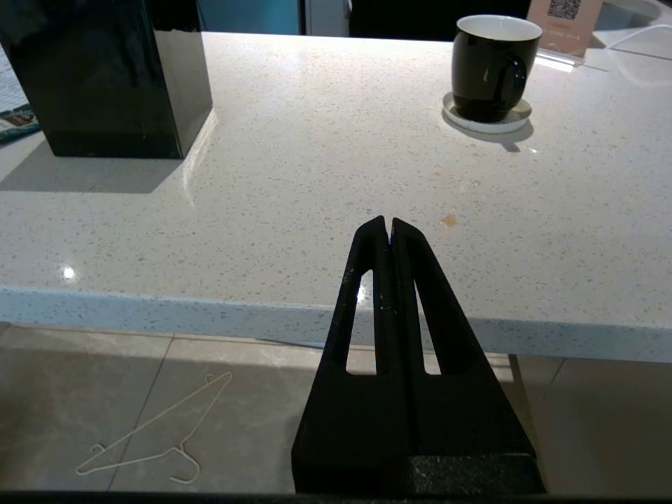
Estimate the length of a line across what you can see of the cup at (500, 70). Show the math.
True size: about 8.4 cm
Endpoints: (452, 61), (527, 75)
Size in the image = sqrt((527 - 452)^2 + (75 - 61)^2) = 76 px
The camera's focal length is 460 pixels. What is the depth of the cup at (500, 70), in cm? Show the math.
Depth = focal length * true size / size in the image = 460 * 8.4 / 76 = 50.8 cm
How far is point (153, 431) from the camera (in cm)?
113.7
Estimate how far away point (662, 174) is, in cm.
46.9
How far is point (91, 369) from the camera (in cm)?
126.0
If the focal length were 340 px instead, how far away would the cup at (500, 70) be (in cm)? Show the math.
Depth = focal length * true size / size in the image = 340 * 8.4 / 76 = 37.6 cm
